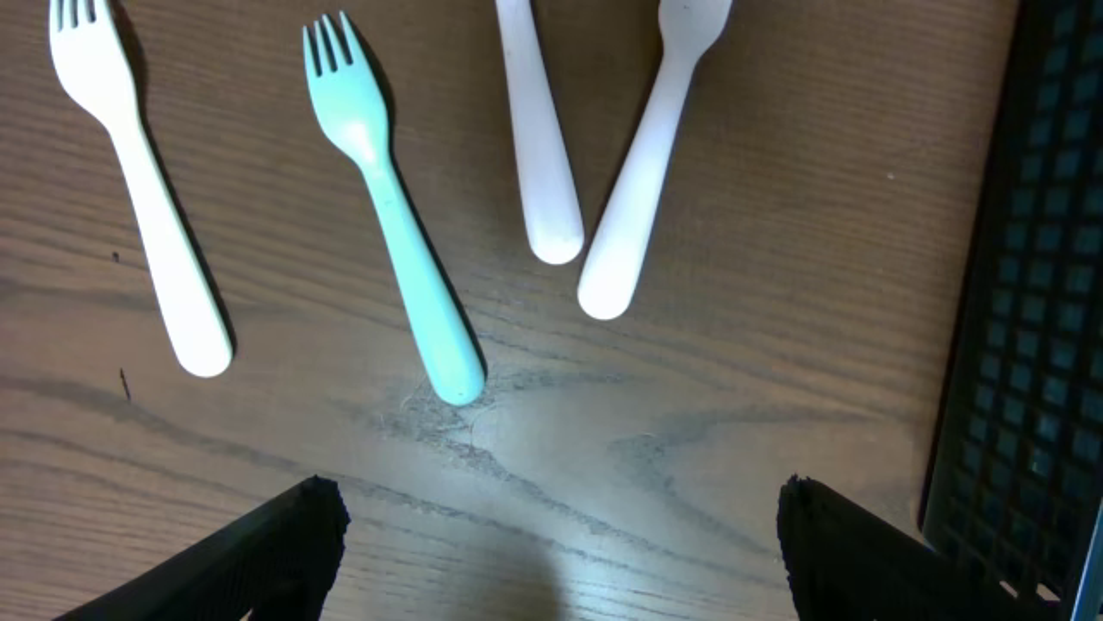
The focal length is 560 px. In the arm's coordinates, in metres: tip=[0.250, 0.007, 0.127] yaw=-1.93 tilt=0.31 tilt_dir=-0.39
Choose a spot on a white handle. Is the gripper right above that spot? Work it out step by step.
White handle: pixel (548, 199)
Where the gripper would land: (549, 344)
Gap right in the image ≈ -0.001 m
Gap up in the image ≈ 0.059 m
Image right, in the arm's axes = (cos(yaw), sin(yaw)) = (cos(-1.93), sin(-1.93)) = (-0.352, -0.936)
Image up, in the arm's axes = (-sin(yaw), cos(yaw)) = (0.936, -0.352)
Move = gap right × image right + gap up × image up = -0.001 × (-0.352, -0.936) + 0.059 × (0.936, -0.352) = (0.056, -0.020) m
Goal = tip + move = (0.250, 0.007) + (0.056, -0.020) = (0.306, -0.013) m
Distance to move = √(0.056² + (-0.020)²) = 0.059 m
Lined up (within 0.02 m)? 0.059 ≥ 0.02, so no
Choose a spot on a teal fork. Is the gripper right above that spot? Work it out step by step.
Teal fork: pixel (347, 97)
Where the gripper would land: (549, 344)
Gap right in the image ≈ -0.076 m
Gap up in the image ≈ 0.095 m
Image right, in the arm's axes = (cos(yaw), sin(yaw)) = (cos(-1.93), sin(-1.93)) = (-0.352, -0.936)
Image up, in the arm's axes = (-sin(yaw), cos(yaw)) = (0.936, -0.352)
Move = gap right × image right + gap up × image up = -0.076 × (-0.352, -0.936) + 0.095 × (0.936, -0.352) = (0.116, 0.038) m
Goal = tip + move = (0.250, 0.007) + (0.116, 0.038) = (0.366, 0.045) m
Distance to move = √(0.116² + 0.038²) = 0.122 m
Lined up (within 0.02 m)? 0.122 ≥ 0.02, so no
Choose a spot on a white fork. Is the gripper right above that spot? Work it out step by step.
White fork: pixel (87, 49)
Where the gripper would land: (549, 344)
Gap right in the image ≈ -0.173 m
Gap up in the image ≈ 0.113 m
Image right, in the arm's axes = (cos(yaw), sin(yaw)) = (cos(-1.93), sin(-1.93)) = (-0.352, -0.936)
Image up, in the arm's axes = (-sin(yaw), cos(yaw)) = (0.936, -0.352)
Move = gap right × image right + gap up × image up = -0.173 × (-0.352, -0.936) + 0.113 × (0.936, -0.352) = (0.167, 0.122) m
Goal = tip + move = (0.250, 0.007) + (0.167, 0.122) = (0.417, 0.129) m
Distance to move = √(0.167² + 0.122²) = 0.207 m
Lined up (within 0.02 m)? 0.207 ≥ 0.02, so no
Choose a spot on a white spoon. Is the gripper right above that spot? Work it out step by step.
White spoon: pixel (629, 214)
Where the gripper would land: (549, 344)
Gap right in the image ≈ 0.031 m
Gap up in the image ≈ 0.053 m
Image right, in the arm's axes = (cos(yaw), sin(yaw)) = (cos(-1.93), sin(-1.93)) = (-0.352, -0.936)
Image up, in the arm's axes = (-sin(yaw), cos(yaw)) = (0.936, -0.352)
Move = gap right × image right + gap up × image up = 0.031 × (-0.352, -0.936) + 0.053 × (0.936, -0.352) = (0.039, -0.048) m
Goal = tip + move = (0.250, 0.007) + (0.039, -0.048) = (0.289, -0.041) m
Distance to move = √(0.039² + (-0.048)²) = 0.062 m
Lined up (within 0.02 m)? 0.062 ≥ 0.02, so no
